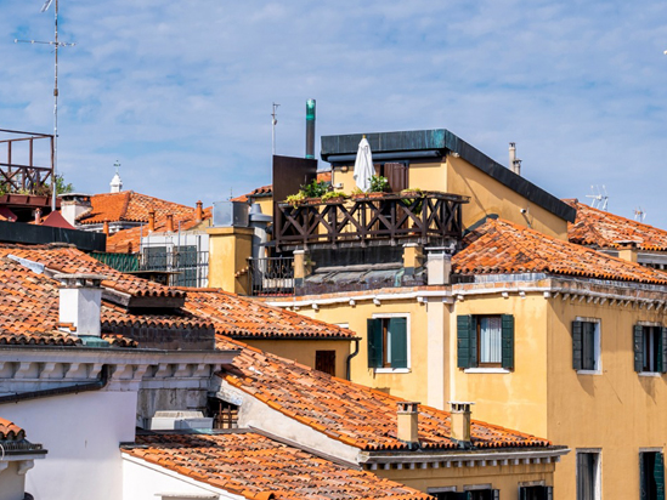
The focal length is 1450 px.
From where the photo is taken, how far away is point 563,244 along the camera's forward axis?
31.3 meters

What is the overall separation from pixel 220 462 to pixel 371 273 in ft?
37.8

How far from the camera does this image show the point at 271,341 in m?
27.8

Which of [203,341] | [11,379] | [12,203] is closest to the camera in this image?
[11,379]

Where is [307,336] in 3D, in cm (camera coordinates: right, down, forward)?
(-50, 171, 2857)

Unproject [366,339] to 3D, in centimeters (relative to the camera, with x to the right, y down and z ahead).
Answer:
(69, 187, 3038)

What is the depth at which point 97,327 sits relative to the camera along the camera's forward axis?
67.2ft

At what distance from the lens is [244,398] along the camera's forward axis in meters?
23.0

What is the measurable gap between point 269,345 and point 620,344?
24.2 feet

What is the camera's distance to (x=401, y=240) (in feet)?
104

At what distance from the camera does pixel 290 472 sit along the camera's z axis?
2091cm

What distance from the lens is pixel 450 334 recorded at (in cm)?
2906

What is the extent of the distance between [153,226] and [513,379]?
77.7 feet

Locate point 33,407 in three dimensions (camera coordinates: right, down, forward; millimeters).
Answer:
(-4011, 2103, 19392)

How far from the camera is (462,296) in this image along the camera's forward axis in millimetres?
28882

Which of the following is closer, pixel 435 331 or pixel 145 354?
pixel 145 354

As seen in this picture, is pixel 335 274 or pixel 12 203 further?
pixel 12 203

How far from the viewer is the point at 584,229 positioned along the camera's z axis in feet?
121

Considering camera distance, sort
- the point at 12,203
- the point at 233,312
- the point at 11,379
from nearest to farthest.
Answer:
the point at 11,379, the point at 233,312, the point at 12,203

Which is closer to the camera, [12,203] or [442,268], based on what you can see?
[442,268]

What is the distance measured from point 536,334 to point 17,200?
16989 millimetres

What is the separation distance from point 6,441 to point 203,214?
1424 inches

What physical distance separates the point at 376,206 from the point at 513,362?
565cm
